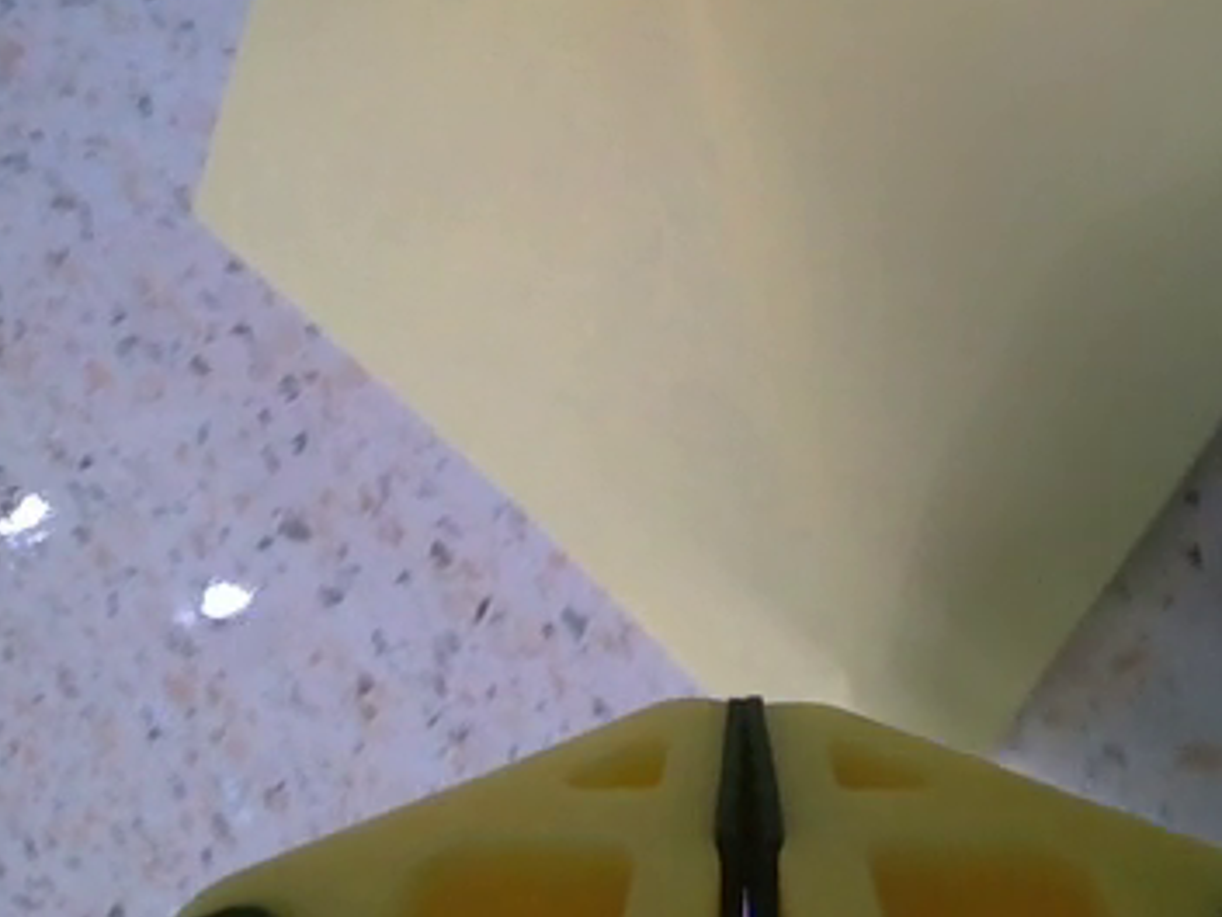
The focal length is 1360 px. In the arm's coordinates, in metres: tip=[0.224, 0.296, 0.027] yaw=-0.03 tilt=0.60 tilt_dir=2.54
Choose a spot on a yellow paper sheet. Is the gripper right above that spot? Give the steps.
Yellow paper sheet: at (827, 119)
Going straight down, the gripper lands at: (871, 655)
Offset right in the image ≈ -0.003 m
Offset up in the image ≈ 0.043 m
Image right, in the arm's axes = (cos(yaw), sin(yaw)) = (cos(-0.03), sin(-0.03)) = (1.000, -0.030)
Image up, in the arm's axes = (-sin(yaw), cos(yaw)) = (0.030, 1.000)
Move = offset right × image right + offset up × image up = -0.003 × (1.000, -0.030) + 0.043 × (0.030, 1.000) = (-0.002, 0.043) m
Goal = tip + move = (0.224, 0.296) + (-0.002, 0.043) = (0.222, 0.339) m
Length of the move = √((-0.002)² + 0.043²) = 0.043 m
Lined up (within 0.02 m)? 0.043 ≥ 0.02, so no
